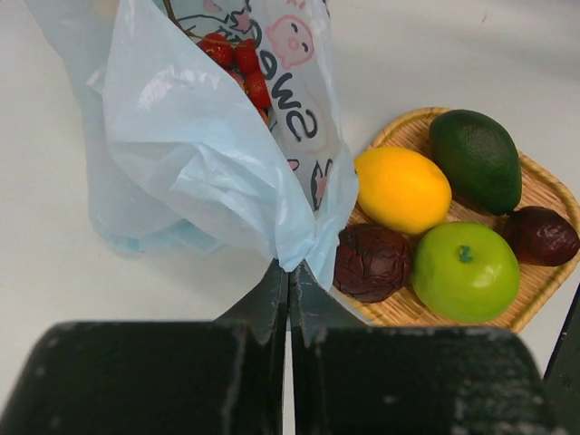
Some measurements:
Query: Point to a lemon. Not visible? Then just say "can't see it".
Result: (401,188)
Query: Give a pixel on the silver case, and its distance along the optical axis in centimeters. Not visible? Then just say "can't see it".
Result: can't see it
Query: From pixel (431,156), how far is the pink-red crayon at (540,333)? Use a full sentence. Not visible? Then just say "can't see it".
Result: can't see it
